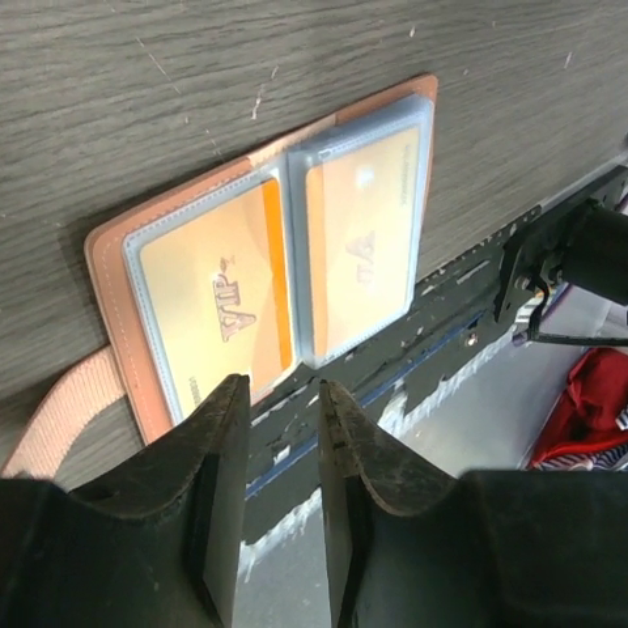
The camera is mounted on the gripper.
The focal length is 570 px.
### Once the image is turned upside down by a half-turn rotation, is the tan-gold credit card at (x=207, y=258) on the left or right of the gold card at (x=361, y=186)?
right

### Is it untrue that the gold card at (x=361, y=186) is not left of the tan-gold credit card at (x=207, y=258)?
no

